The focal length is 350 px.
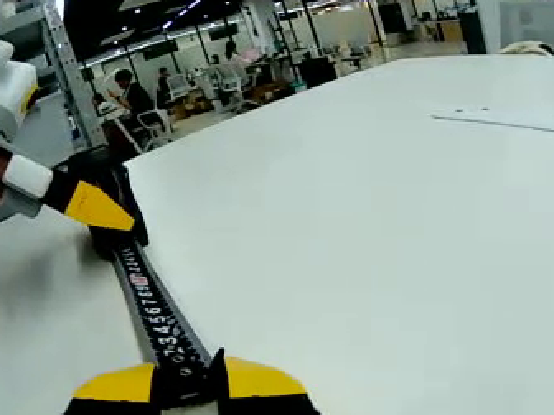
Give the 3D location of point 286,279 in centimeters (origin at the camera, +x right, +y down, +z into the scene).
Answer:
(0.6, 3.9, 18.7)

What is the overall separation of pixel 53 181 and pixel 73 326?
10.0 cm

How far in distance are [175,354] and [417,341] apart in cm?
9.9

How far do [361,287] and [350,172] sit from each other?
150mm

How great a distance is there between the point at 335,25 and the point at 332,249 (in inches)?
239.24

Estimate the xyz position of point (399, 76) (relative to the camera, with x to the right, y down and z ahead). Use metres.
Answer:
(0.279, -0.274, 0.688)

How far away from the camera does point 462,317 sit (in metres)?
0.13

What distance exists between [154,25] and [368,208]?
234.87 inches

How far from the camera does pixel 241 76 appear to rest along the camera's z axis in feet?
16.57

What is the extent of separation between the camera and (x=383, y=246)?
0.19m

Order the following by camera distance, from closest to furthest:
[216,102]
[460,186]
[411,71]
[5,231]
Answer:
[460,186]
[5,231]
[411,71]
[216,102]

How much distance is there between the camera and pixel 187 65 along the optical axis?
527.5 cm

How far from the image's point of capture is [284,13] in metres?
5.24

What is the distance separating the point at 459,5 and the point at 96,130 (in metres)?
6.18

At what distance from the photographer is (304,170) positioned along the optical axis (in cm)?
32.6

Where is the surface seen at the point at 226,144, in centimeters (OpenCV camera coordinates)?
(-7.3, -9.4, 50.9)

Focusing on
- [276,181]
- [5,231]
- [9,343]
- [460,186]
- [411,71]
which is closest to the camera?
[9,343]

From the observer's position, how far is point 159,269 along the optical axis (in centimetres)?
22.5

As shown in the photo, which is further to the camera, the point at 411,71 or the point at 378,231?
the point at 411,71

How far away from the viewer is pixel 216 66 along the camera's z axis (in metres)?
5.09

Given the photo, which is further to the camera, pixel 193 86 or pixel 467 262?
pixel 193 86

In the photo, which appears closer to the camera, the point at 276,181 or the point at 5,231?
the point at 276,181

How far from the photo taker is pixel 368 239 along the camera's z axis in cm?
20.1
